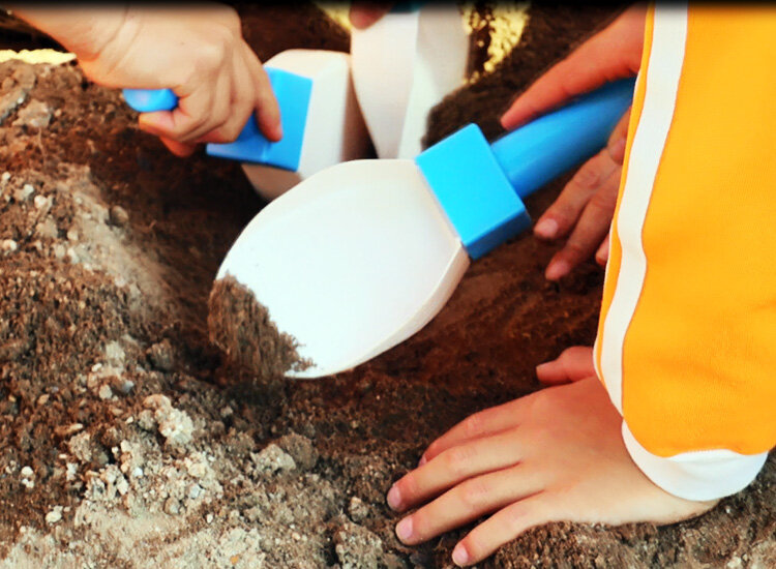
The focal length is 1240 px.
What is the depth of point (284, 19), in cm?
77.4
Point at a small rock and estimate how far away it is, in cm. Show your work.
Pixel: (170, 420)
Endpoints: (149, 395), (188, 442)
Apparent size = √((188 − 149)² + (442 − 395)²) = 61 px
Real size ≈ 2.7 cm
Depth = focal length × real size / apparent size = 1240 × 2.7 / 61 = 54.9 cm
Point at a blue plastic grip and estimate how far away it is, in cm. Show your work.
Pixel: (514, 165)
Endpoints: (444, 210), (632, 92)
Apparent size = √((632 − 444)² + (210 − 92)²) = 222 px
Real size ≈ 10.7 cm
Depth = focal length × real size / apparent size = 1240 × 10.7 / 222 = 59.8 cm
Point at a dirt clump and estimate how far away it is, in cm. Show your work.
Pixel: (249, 333)
Endpoints: (212, 290), (285, 372)
Apparent size = √((285 − 212)² + (372 − 290)²) = 110 px
Real size ≈ 5.2 cm
Depth = focal length × real size / apparent size = 1240 × 5.2 / 110 = 58.6 cm
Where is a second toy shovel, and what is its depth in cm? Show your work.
Pixel: (403, 232)
Endpoints: (269, 309), (632, 89)
Apparent size = √((632 − 269)² + (309 − 89)²) = 424 px
Real size ≈ 20.8 cm
Depth = focal length × real size / apparent size = 1240 × 20.8 / 424 = 60.8 cm
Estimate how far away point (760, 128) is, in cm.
43.5
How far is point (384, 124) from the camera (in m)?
0.686
